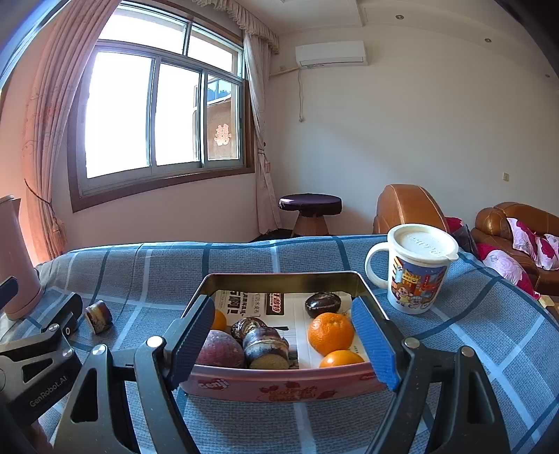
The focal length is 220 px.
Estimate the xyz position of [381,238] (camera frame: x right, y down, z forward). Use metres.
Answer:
(0.176, -0.005, 0.351)

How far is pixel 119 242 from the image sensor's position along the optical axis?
1.015 m

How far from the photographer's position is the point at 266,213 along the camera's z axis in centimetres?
243.2

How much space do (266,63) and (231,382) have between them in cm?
282.8

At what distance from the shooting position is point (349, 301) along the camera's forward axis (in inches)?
10.92

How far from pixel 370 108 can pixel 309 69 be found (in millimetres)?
855

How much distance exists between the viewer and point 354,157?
213.0cm

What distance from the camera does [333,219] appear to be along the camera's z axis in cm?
245.5

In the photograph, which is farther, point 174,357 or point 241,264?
point 241,264

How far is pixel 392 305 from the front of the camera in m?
0.266

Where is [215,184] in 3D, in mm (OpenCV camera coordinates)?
(-575, -492, 1769)

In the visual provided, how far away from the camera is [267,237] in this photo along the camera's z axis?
97.92 inches

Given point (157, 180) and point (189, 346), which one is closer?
point (189, 346)

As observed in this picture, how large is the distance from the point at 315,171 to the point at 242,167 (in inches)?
32.56

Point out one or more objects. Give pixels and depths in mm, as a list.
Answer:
- pink tin [280, 386]: 136 mm
- lidded mug [416, 269]: 209 mm

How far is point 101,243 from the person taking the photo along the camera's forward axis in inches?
35.34

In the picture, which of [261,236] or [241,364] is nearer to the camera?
[241,364]

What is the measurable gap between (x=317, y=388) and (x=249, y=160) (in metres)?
2.309
